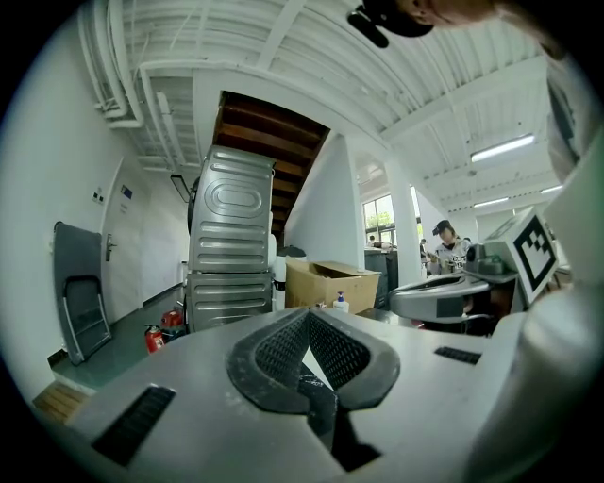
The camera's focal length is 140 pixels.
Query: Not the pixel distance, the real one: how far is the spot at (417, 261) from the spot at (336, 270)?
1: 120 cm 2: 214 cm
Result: 1
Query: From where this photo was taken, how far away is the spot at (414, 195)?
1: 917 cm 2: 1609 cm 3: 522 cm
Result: 3
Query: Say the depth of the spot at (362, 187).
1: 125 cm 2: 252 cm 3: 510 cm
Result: 3
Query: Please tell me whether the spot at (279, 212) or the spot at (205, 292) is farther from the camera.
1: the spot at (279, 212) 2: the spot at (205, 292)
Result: 1
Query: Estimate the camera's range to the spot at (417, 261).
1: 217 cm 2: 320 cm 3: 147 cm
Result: 3
